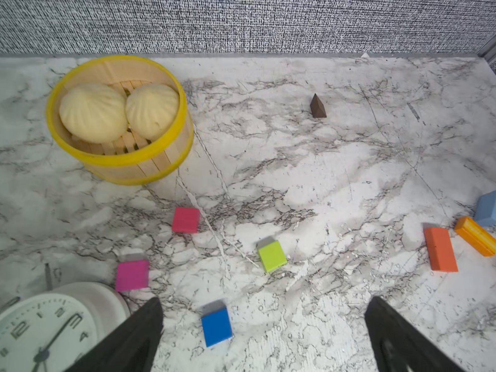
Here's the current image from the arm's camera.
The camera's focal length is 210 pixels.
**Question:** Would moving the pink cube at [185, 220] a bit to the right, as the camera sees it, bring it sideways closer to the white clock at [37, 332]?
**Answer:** no

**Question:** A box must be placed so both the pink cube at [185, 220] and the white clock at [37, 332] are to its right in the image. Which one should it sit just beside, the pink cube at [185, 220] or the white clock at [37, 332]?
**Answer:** the white clock

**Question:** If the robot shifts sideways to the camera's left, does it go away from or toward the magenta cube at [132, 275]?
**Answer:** toward

